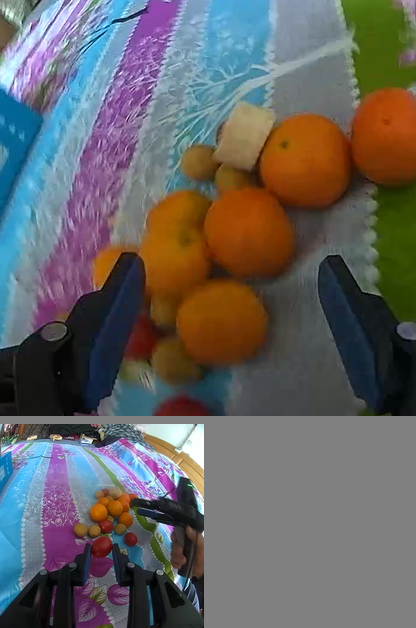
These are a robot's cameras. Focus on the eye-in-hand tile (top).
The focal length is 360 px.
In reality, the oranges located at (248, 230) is 4 cm wide.
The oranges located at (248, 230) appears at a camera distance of 15 cm.
